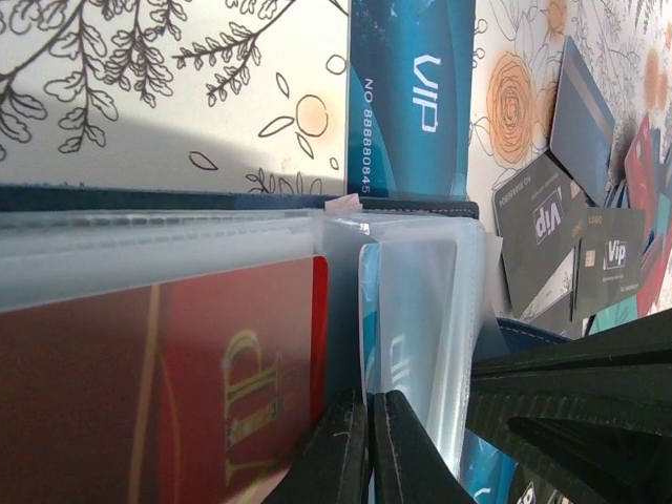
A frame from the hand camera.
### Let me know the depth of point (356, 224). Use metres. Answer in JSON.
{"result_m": 0.095}

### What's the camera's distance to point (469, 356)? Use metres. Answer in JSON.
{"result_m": 0.129}

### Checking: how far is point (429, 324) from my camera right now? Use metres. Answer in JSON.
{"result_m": 0.116}

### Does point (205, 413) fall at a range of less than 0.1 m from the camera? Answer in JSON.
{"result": true}

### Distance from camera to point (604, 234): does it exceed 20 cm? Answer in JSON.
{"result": true}

